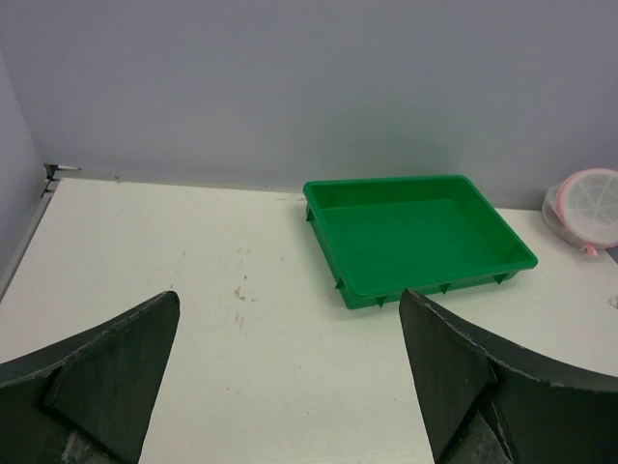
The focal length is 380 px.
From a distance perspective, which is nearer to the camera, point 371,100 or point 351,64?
point 351,64

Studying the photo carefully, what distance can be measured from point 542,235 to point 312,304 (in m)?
0.57

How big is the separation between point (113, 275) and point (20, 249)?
0.14 metres

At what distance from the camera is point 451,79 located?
0.65 metres

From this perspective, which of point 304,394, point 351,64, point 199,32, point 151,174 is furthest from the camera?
point 151,174

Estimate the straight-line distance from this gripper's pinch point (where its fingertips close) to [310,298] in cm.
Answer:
43.3

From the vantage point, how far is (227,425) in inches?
16.90

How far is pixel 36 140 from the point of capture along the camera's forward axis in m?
0.62

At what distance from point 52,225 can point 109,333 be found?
586 millimetres

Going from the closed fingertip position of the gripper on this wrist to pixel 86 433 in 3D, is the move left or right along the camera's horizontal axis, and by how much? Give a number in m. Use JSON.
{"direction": "left", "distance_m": 0.044}

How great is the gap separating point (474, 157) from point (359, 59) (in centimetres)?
33.8

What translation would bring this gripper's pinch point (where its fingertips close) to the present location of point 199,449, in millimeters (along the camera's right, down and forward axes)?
(-118, 209, 259)

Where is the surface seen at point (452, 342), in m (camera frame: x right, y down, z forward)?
(0.036, 0.028, 0.099)

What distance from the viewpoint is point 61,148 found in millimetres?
642

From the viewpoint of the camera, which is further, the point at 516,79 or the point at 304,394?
the point at 516,79

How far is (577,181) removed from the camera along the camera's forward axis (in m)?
0.76

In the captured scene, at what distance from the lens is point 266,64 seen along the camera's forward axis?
0.59 metres

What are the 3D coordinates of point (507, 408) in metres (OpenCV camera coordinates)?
(0.038, 0.034, 0.073)

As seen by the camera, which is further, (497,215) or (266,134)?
(497,215)

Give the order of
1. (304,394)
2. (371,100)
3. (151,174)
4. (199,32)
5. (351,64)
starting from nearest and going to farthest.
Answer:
(304,394) → (199,32) → (351,64) → (371,100) → (151,174)

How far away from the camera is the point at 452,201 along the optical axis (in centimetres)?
81.5

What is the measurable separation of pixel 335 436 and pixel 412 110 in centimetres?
54.3

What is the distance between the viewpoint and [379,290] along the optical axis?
53.5cm

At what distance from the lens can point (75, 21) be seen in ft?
1.68

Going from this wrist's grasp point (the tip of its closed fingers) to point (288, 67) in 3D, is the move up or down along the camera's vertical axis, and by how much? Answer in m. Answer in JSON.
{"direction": "up", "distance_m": 0.290}

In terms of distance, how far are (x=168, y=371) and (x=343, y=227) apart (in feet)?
1.24

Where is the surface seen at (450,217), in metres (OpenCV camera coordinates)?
(0.282, -0.038, 0.783)
